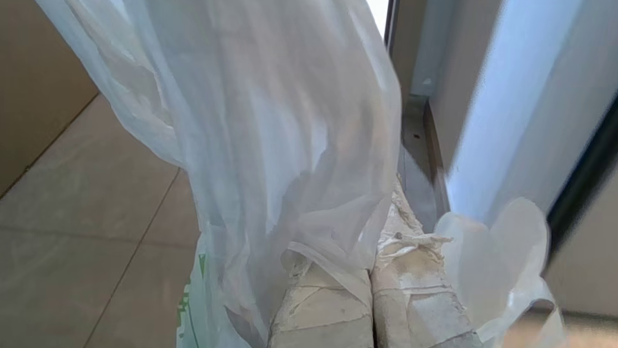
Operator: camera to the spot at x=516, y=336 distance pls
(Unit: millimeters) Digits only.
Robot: 773
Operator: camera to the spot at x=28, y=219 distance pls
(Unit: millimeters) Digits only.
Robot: 990
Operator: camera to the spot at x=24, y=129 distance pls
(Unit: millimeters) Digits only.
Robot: 1099
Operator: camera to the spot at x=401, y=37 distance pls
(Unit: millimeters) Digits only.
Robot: 1179
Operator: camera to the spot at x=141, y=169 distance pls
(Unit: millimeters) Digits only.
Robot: 1130
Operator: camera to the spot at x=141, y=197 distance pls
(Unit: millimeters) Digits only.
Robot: 1051
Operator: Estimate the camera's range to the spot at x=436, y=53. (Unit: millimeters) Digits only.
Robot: 1203
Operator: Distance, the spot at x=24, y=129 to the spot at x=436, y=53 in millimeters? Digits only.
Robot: 1126
